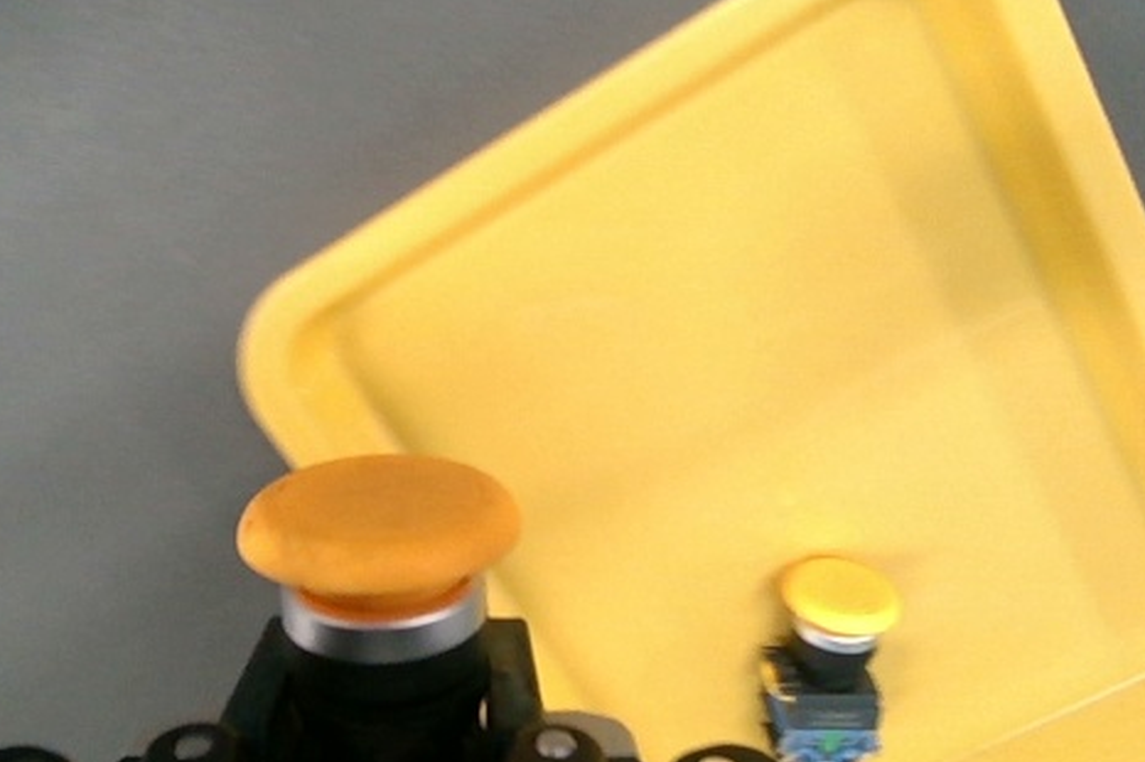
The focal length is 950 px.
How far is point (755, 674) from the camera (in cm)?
37.1
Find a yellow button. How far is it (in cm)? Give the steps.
Pixel: (834, 593)
Opposite edges: (782, 596), (898, 596)
Size in the image = 898 - 782 = 116 px
Actual size ~ 3.9 cm
Distance from the camera = focal length * actual size / size in the image = 950 * 3.9 / 116 = 31.9 cm
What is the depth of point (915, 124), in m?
0.30
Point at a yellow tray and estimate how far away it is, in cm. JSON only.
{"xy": [816, 283], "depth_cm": 31.8}
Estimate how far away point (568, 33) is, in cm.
29.7
